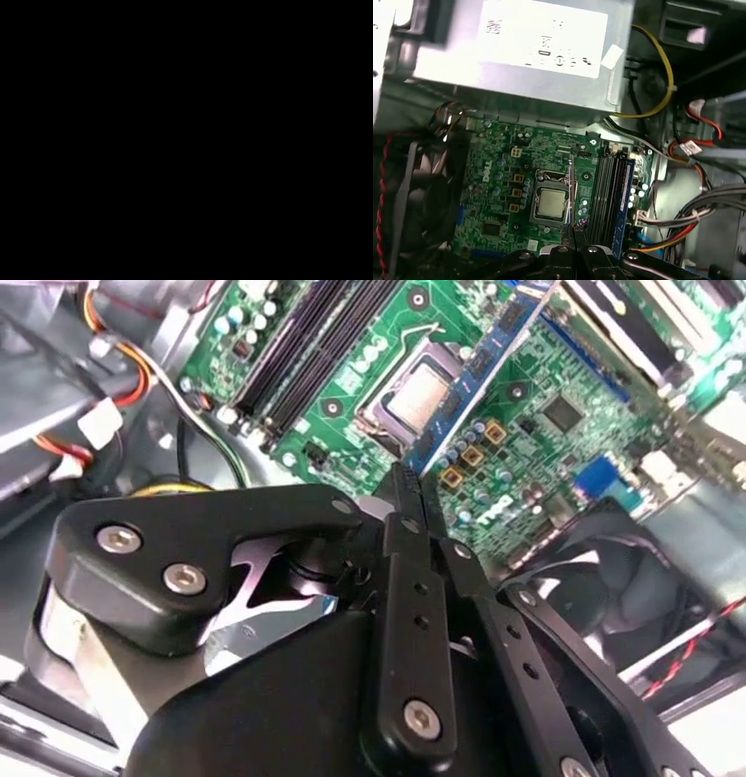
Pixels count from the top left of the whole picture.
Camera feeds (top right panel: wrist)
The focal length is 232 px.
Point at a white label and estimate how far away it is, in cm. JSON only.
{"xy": [542, 34], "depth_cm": 14.5}
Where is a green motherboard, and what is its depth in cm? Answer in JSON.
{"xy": [495, 174], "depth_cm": 28.4}
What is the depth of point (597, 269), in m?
0.086
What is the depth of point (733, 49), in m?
0.206
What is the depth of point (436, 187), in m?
0.180
